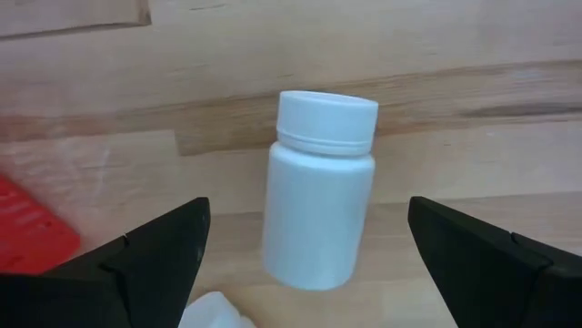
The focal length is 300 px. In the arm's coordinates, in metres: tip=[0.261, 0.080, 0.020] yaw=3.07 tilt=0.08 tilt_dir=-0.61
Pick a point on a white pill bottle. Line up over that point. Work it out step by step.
White pill bottle: pixel (320, 214)
Spot straight below the gripper: (317, 212)
Offset right in the picture ≈ 0.001 m
Offset up in the picture ≈ 0.003 m
Picture right, in the arm's axes = (cos(yaw), sin(yaw)) = (cos(3.07), sin(3.07)) = (-0.997, 0.072)
Picture up, in the arm's axes = (-sin(yaw), cos(yaw)) = (-0.072, -0.997)
Move = offset right × picture right + offset up × picture up = 0.001 × (-0.997, 0.072) + 0.003 × (-0.072, -0.997) = (-0.001, -0.003) m
Goal = tip + move = (0.261, 0.080) + (-0.001, -0.003) = (0.260, 0.077) m
Distance to move = √((-0.001)² + (-0.003)²) = 0.003 m
Lined up before moving (within 0.02 m)? 0.003 < 0.02, so yes
